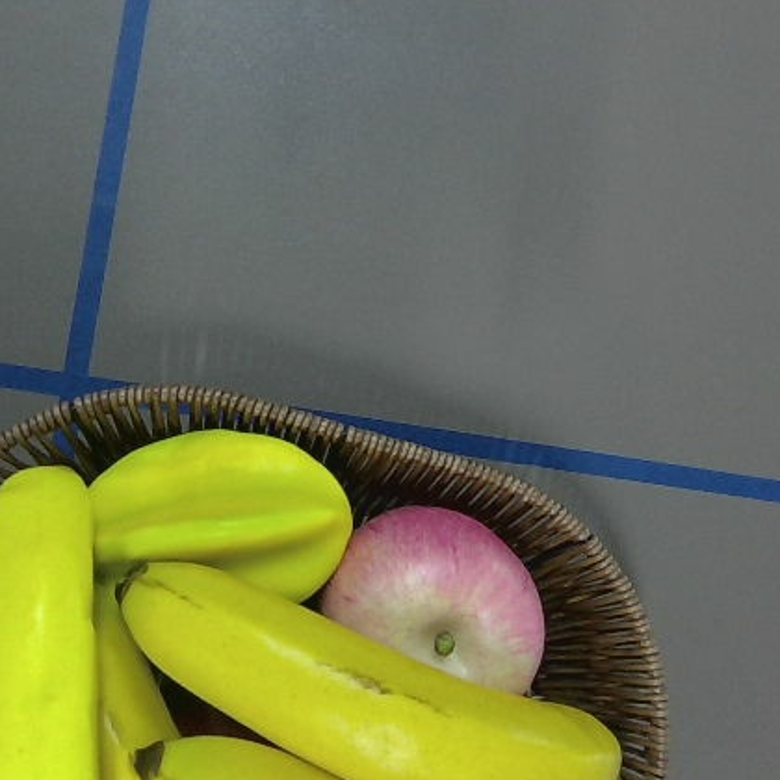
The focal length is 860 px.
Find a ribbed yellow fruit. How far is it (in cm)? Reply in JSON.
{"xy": [221, 509], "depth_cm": 29.5}
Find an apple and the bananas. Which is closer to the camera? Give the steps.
Apple: at (435, 595), depth ≈ 29.6 cm
Bananas: at (361, 676), depth ≈ 26.1 cm
Comparison: 26.1 < 29.6
Closer: bananas
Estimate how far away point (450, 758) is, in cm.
25.7
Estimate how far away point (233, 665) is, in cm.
26.3
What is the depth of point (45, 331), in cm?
35.9
